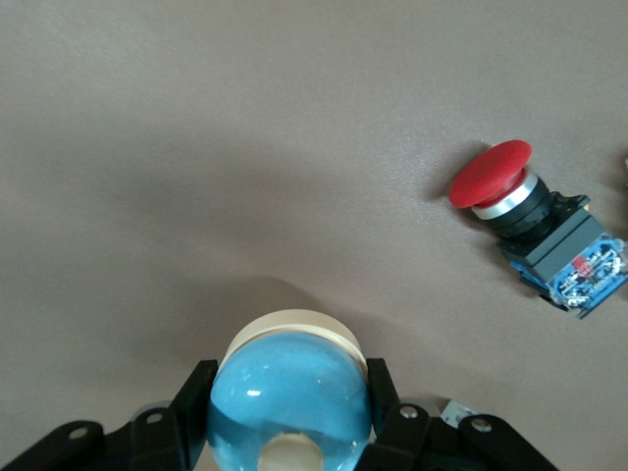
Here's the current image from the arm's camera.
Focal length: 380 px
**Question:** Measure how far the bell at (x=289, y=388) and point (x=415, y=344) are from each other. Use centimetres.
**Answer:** 9.6 cm

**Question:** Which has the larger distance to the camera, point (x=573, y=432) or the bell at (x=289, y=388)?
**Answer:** Point (x=573, y=432)

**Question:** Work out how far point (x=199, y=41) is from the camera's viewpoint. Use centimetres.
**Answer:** 17.4 cm

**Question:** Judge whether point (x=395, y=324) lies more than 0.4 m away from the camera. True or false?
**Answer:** False

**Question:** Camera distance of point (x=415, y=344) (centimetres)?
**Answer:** 19.4 cm

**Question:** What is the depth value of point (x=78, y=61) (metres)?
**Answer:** 0.177 m

